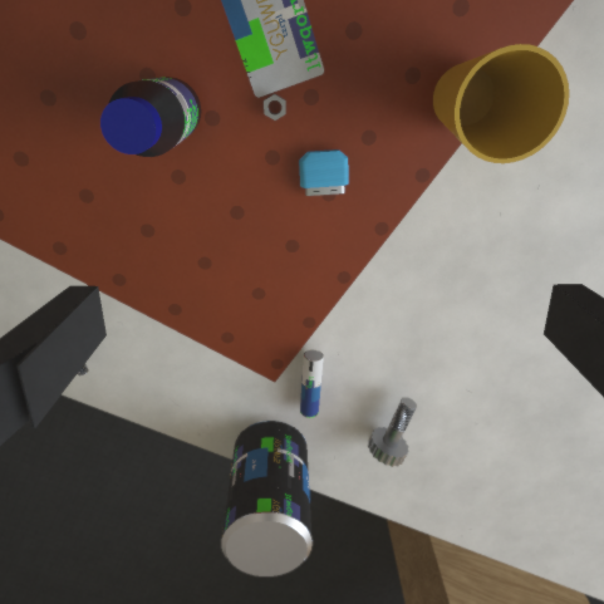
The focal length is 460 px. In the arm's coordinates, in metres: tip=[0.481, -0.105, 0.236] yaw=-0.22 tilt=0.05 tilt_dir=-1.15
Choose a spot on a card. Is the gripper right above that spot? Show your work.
Card: at (269, 20)
Going straight down, the gripper lands at: (298, 134)
Gap right in the picture ~ -0.020 m
Gap up in the picture ~ 0.079 m
Picture right, in the arm's axes = (cos(yaw), sin(yaw)) = (cos(-0.22), sin(-0.22)) = (0.976, -0.218)
Picture up, in the arm's axes = (-sin(yaw), cos(yaw)) = (0.218, 0.976)
Move = gap right * picture right + gap up * picture up = -0.020 * (0.976, -0.218) + 0.079 * (0.218, 0.976) = (-0.002, 0.081) m
Goal = tip + move = (0.481, -0.105) + (-0.002, 0.081) = (0.479, -0.024) m
Length of the move = sqrt((-0.002)**2 + 0.081**2) = 0.081 m
Lined up (within 0.02 m)? 0.081 >= 0.02, so no
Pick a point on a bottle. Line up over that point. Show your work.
Bottle: at (151, 116)
Going straight down, the gripper lands at: (298, 134)
Gap right in the picture ~ -0.081 m
Gap up in the picture ~ 0.025 m
Picture right, in the arm's axes = (cos(yaw), sin(yaw)) = (cos(-0.22), sin(-0.22)) = (0.976, -0.218)
Picture up, in the arm's axes = (-sin(yaw), cos(yaw)) = (0.218, 0.976)
Move = gap right * picture right + gap up * picture up = -0.081 * (0.976, -0.218) + 0.025 * (0.218, 0.976) = (-0.074, 0.042) m
Goal = tip + move = (0.481, -0.105) + (-0.074, 0.042) = (0.407, -0.063) m
Length of the move = sqrt((-0.074)**2 + 0.042**2) = 0.085 m
Already lined up (within 0.02 m)? 0.085 >= 0.02, so no
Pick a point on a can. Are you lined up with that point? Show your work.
Can: at (268, 501)
Going straight down, the gripper lands at: (298, 134)
Gap right in the picture ~ -0.027 m
Gap up in the picture ~ -0.277 m
Picture right, in the arm's axes = (cos(yaw), sin(yaw)) = (cos(-0.22), sin(-0.22)) = (0.976, -0.218)
Picture up, in the arm's axes = (-sin(yaw), cos(yaw)) = (0.218, 0.976)
Move = gap right * picture right + gap up * picture up = -0.027 * (0.976, -0.218) + (-0.277) * (0.218, 0.976) = (-0.087, -0.264) m
Goal = tip + move = (0.481, -0.105) + (-0.087, -0.264) = (0.394, -0.369) m
Length of the move = sqrt((-0.087)**2 + (-0.264)**2) = 0.278 m
Lined up (within 0.02 m)? 0.278 >= 0.02, so no
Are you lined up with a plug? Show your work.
Plug: at (323, 172)
Going straight down, the gripper lands at: (298, 134)
Gap right in the picture ~ 0.019 m
Gap up in the picture ~ -0.027 m
Picture right, in the arm's axes = (cos(yaw), sin(yaw)) = (cos(-0.22), sin(-0.22)) = (0.976, -0.218)
Picture up, in the arm's axes = (-sin(yaw), cos(yaw)) = (0.218, 0.976)
Move = gap right * picture right + gap up * picture up = 0.019 * (0.976, -0.218) + (-0.027) * (0.218, 0.976) = (0.013, -0.030) m
Goal = tip + move = (0.481, -0.105) + (0.013, -0.030) = (0.494, -0.135) m
Length of the move = sqrt(0.013**2 + (-0.030)**2) = 0.033 m
Lined up (within 0.02 m)? 0.033 >= 0.02, so no
